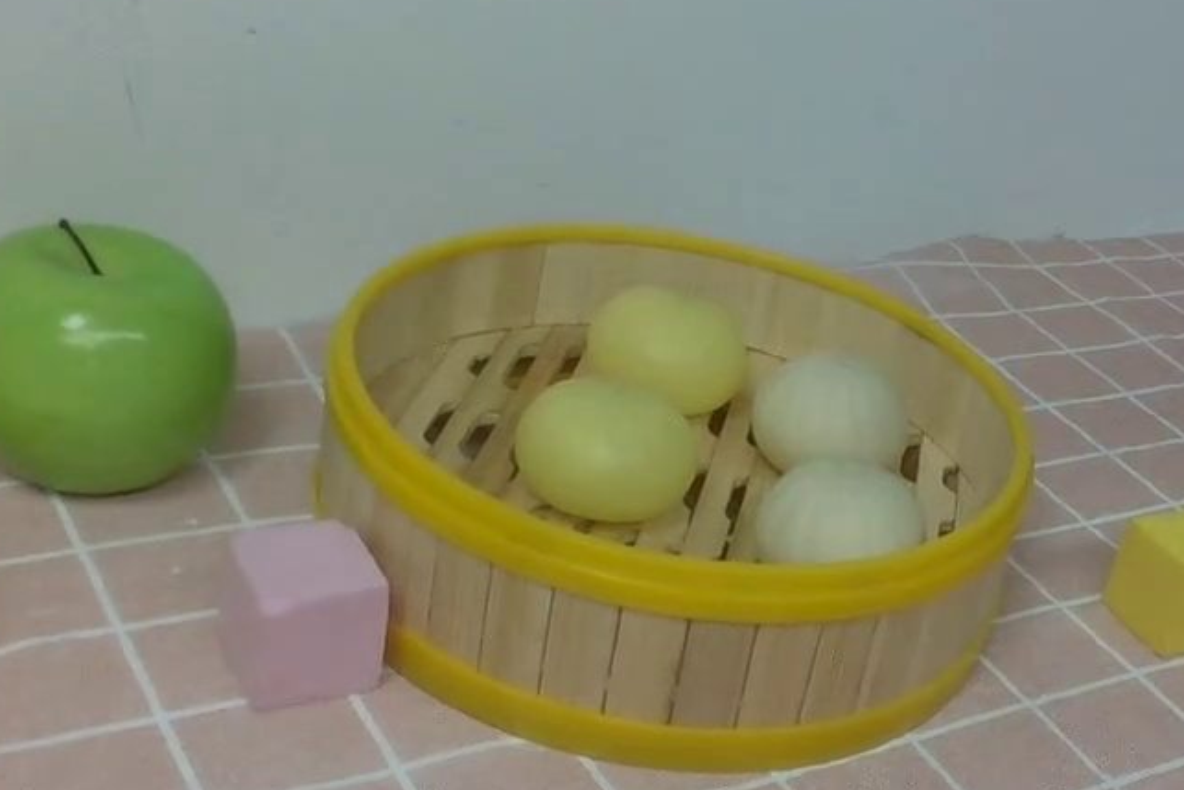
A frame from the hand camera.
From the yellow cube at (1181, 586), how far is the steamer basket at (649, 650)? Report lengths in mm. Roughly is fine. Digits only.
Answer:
202
